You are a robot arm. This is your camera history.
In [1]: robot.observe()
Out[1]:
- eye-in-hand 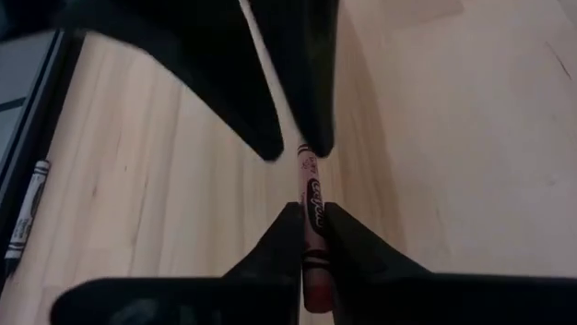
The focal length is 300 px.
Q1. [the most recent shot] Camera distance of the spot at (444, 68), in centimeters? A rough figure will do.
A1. 18cm.

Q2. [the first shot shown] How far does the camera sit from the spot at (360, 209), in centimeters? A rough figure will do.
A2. 16cm.

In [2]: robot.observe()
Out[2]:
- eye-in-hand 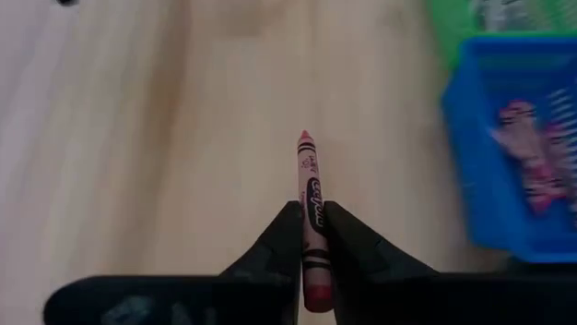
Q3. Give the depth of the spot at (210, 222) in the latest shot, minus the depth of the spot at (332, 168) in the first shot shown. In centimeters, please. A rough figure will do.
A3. 4cm.

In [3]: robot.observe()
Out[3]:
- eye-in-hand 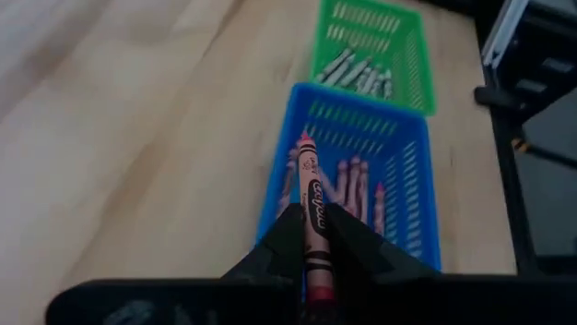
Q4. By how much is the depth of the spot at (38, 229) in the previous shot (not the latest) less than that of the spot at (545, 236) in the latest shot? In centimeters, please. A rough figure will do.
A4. 7cm.

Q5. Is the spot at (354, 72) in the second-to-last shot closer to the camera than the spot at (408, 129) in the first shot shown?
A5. No.

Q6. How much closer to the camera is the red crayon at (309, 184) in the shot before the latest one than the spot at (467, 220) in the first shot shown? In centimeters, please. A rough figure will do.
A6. 4cm.

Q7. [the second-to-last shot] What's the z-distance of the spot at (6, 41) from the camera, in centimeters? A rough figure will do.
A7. 27cm.

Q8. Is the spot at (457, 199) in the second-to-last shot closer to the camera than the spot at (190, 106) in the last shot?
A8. Yes.

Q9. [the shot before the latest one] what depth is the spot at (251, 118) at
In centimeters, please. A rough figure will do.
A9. 25cm.

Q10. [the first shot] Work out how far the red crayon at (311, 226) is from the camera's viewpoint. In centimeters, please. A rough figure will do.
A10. 9cm.

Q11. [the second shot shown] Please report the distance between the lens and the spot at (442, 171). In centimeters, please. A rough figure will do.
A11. 23cm.

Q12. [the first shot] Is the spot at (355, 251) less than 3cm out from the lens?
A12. No.

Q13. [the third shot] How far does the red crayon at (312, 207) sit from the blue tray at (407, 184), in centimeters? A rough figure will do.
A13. 17cm.

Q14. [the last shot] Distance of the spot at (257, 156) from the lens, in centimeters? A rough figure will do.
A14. 27cm.

